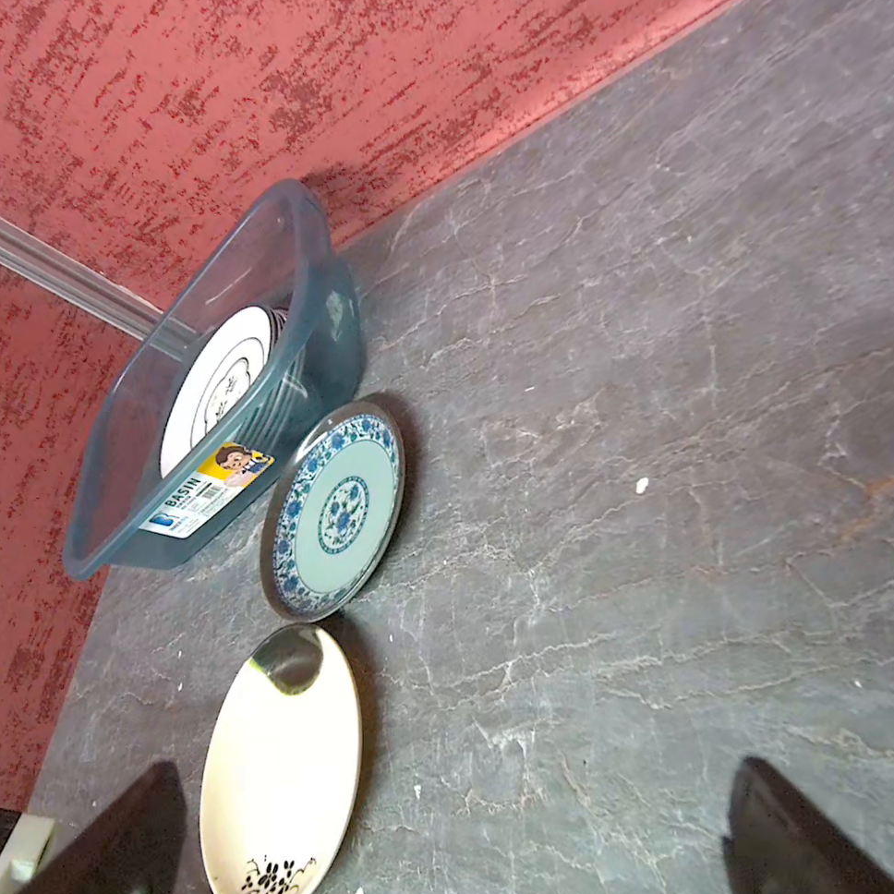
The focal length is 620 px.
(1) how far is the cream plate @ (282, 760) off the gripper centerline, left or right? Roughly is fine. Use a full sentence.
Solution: The sideways correction needed to align the end effector with the cream plate @ (282, 760) is 10cm to the left.
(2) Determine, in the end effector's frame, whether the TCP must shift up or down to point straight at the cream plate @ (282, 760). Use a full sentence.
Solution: In the gripper frame, pointing straight at the cream plate @ (282, 760) requires the gripper to move down.
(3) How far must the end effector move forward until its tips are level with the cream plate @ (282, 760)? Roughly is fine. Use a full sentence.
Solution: For the fingertips to be even with the cream plate @ (282, 760), the arm must advance 20cm.
